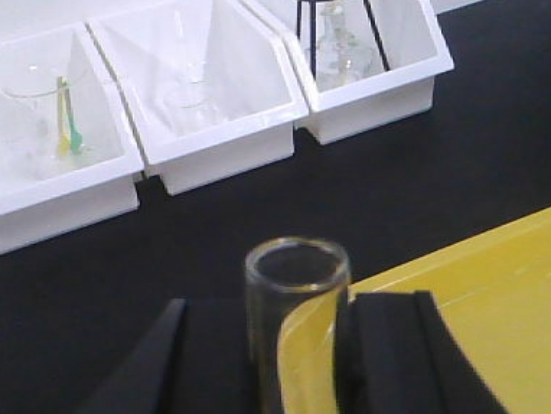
**Question:** Need depth of the spot at (332, 365) from the camera.
a: 6 cm b: 10 cm
**Answer:** b: 10 cm

**Question:** Could you estimate how far the spot at (38, 108) is from the camera?
a: 43 cm b: 206 cm c: 122 cm d: 72 cm
**Answer:** d: 72 cm

**Question:** depth of the spot at (103, 209) relative to the spot at (12, 345), how much more
a: 10 cm b: 32 cm c: 18 cm d: 6 cm
**Answer:** a: 10 cm

**Question:** Find the depth of the spot at (264, 362).
a: 6 cm b: 10 cm c: 2 cm d: 3 cm
**Answer:** b: 10 cm

**Question:** the camera and the spot at (118, 354) less than 70 cm apart?
a: Yes b: No
**Answer:** a: Yes

**Question:** distance from camera to the spot at (134, 261)?
a: 28 cm b: 60 cm
**Answer:** b: 60 cm

